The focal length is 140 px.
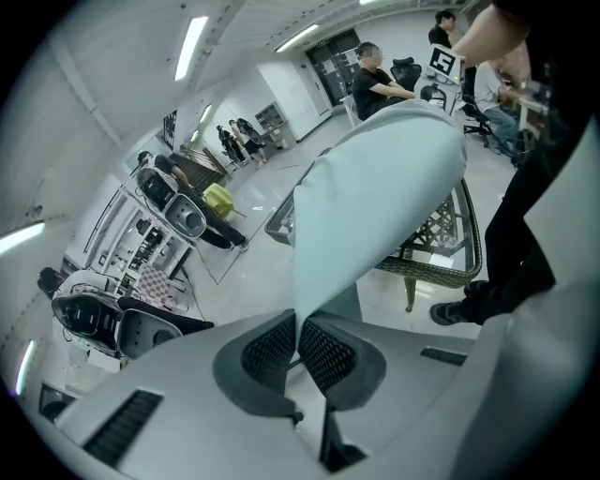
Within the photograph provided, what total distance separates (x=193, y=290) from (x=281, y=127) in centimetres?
417.2

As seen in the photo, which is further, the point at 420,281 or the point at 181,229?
the point at 181,229

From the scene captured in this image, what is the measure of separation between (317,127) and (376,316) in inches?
200.81

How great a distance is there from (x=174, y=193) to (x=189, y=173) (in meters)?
5.206

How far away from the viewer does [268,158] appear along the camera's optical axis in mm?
3926

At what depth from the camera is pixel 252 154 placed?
11.783ft

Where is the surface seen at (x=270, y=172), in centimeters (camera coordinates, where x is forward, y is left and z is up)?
(306.0, 60.3, 158.0)

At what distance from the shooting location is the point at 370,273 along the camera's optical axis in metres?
0.869

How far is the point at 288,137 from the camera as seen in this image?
11.099ft

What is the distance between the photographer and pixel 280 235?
1.564ft

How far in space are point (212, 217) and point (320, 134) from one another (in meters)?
3.561

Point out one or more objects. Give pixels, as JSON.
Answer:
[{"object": "thin cloth", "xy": [375, 197]}]

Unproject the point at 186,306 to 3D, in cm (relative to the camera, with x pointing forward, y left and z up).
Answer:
(162.6, 159.7, -95.9)

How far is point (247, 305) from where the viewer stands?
3.948ft

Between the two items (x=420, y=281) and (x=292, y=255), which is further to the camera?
(x=292, y=255)

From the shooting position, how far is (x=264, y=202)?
7.328ft

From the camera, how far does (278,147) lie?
12.717 ft

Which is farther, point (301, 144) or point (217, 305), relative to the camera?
point (301, 144)
